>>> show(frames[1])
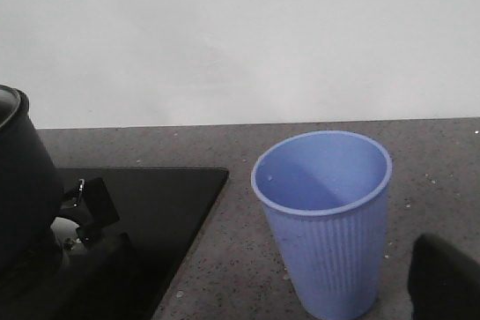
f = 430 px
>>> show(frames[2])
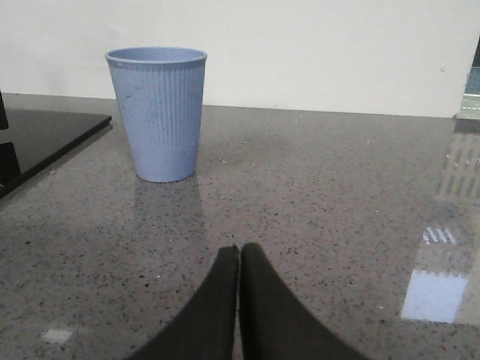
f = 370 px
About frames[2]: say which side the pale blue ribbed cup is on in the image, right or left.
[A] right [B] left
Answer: [B]
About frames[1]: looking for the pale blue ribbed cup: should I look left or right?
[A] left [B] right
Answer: [B]
